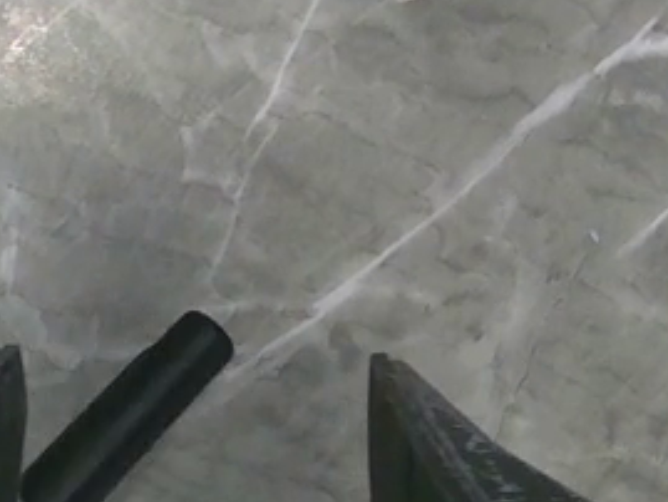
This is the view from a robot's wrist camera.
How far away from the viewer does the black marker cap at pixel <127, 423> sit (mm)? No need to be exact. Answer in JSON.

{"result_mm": 172}

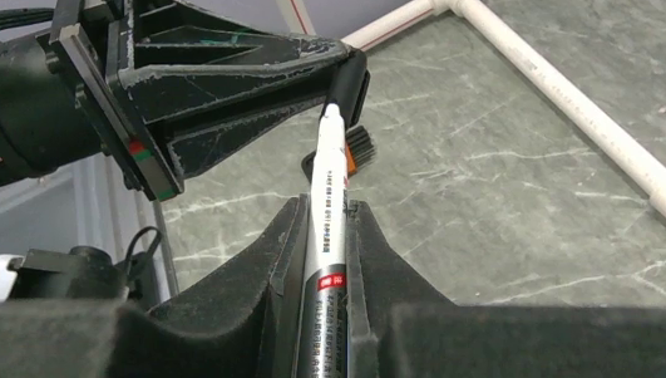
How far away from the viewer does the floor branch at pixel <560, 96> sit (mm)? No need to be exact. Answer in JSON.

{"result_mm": 506}

